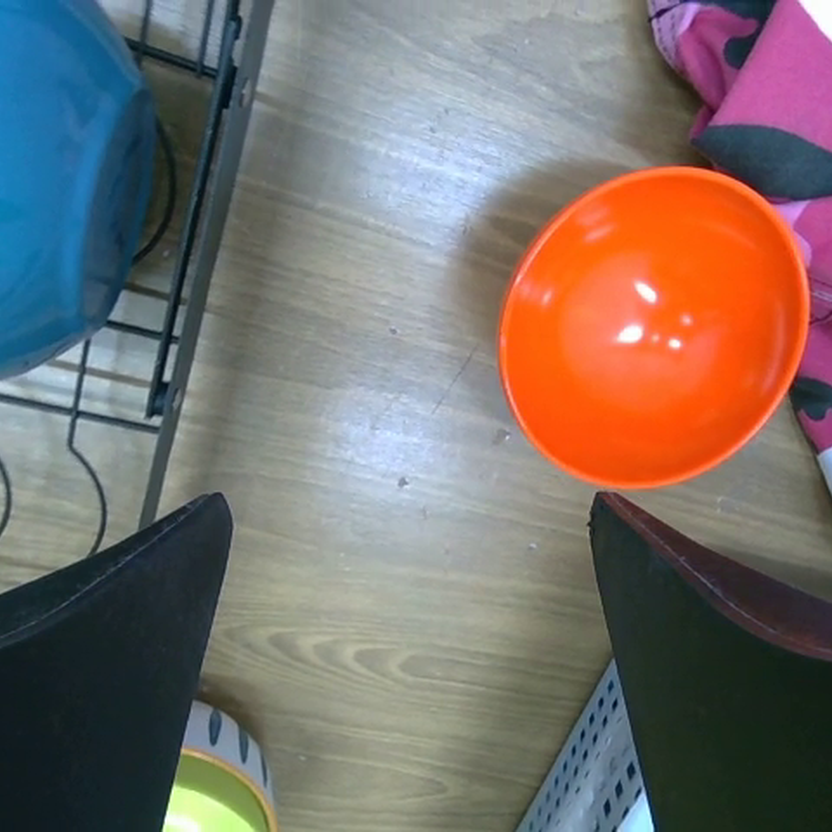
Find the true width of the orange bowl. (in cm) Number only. 11.1
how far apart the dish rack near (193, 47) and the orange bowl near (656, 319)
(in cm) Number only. 19.2
